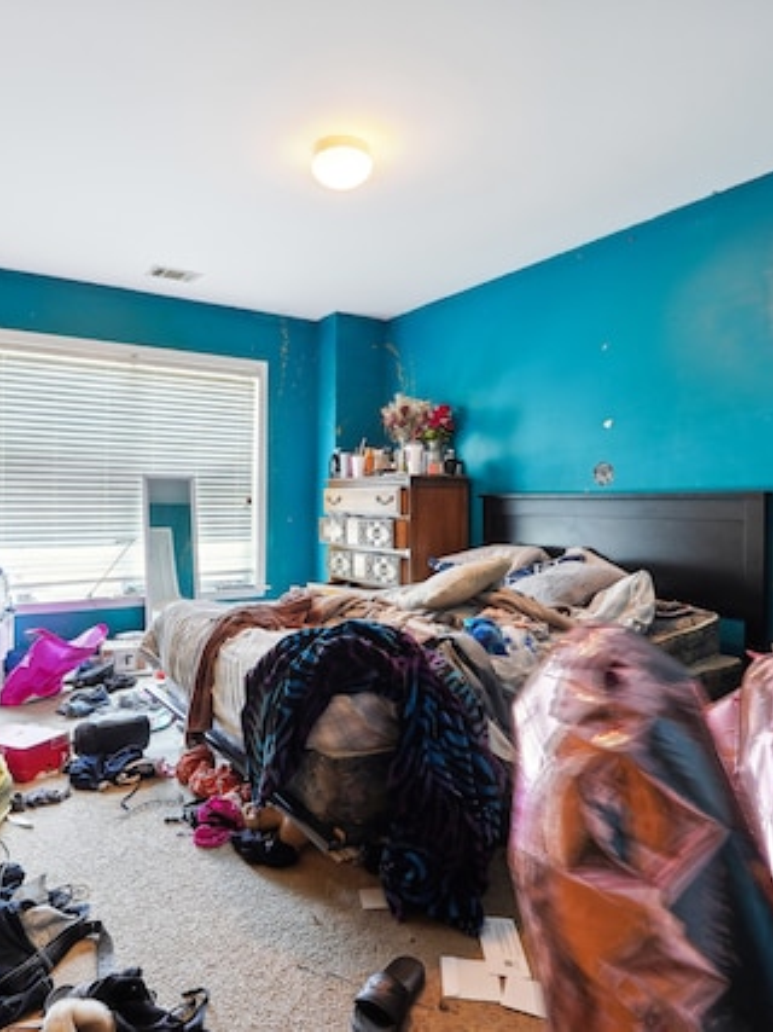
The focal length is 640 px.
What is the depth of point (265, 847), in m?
2.03
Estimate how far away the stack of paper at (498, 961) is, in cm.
152.4
